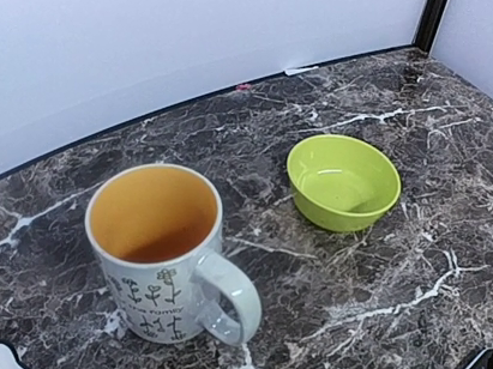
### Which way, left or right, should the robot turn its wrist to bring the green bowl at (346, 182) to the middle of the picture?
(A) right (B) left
A

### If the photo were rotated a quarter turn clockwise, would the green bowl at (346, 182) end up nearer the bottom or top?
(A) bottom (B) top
A

